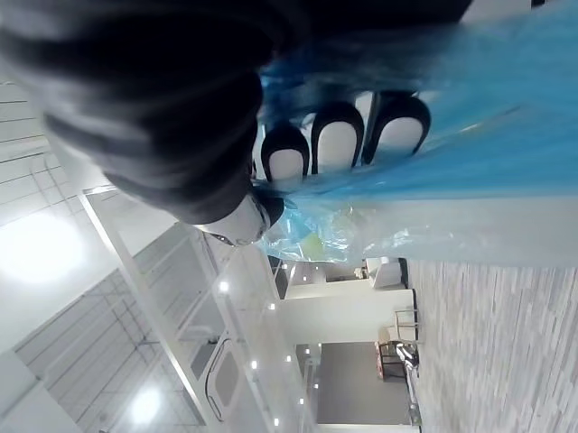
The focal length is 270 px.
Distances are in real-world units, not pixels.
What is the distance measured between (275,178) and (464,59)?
0.068 m

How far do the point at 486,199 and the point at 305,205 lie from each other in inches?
3.30

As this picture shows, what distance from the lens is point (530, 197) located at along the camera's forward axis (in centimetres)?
12.0

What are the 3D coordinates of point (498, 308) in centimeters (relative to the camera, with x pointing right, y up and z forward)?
(130.6, -49.2, 161.4)

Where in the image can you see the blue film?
(479,135)

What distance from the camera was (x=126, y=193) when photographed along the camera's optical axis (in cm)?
7.3

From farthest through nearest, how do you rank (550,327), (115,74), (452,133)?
1. (550,327)
2. (452,133)
3. (115,74)

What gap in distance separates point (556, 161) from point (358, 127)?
0.086 meters

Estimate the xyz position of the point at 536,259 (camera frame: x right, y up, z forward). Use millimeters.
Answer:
(133, -17, 140)

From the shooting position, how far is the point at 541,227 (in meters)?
0.131

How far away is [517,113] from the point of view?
103 millimetres

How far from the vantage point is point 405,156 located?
0.096m

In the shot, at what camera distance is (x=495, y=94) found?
0.093m

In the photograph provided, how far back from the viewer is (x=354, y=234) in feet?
0.465

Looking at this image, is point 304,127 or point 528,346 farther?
point 528,346

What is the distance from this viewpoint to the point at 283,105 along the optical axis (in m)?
0.087

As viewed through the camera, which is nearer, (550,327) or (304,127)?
(304,127)

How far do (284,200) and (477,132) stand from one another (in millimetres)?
80
